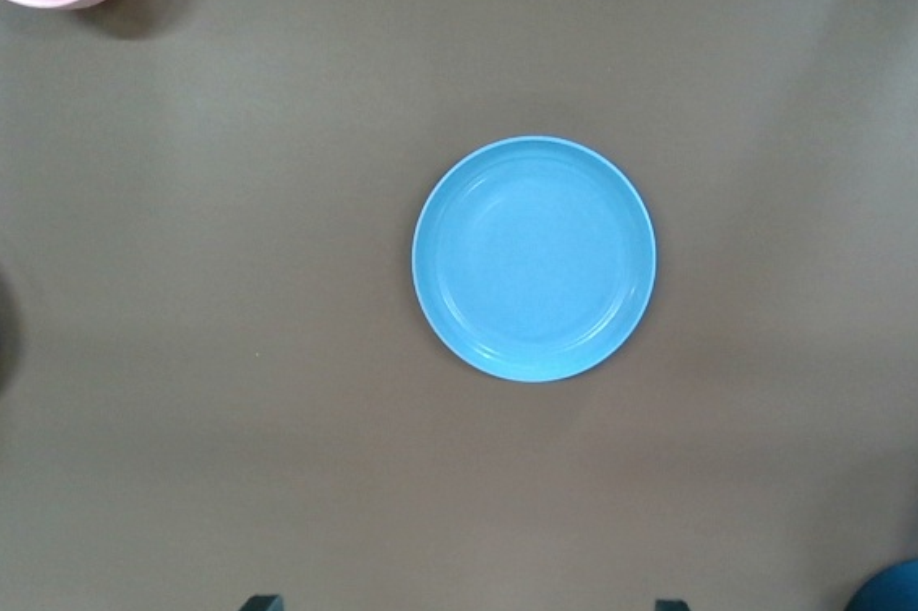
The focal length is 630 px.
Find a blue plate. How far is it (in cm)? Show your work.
Position in the image: (536, 245)
Edge pixels: (533, 136), (533, 381)
Apparent size = 381 - 136 = 245 px
Real size ~ 20.1 cm
Distance = focal length * real size / apparent size = 630 * 20.1 / 245 = 51.7 cm
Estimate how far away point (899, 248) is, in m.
0.522
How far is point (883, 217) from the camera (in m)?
0.516
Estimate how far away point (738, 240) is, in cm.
52.5
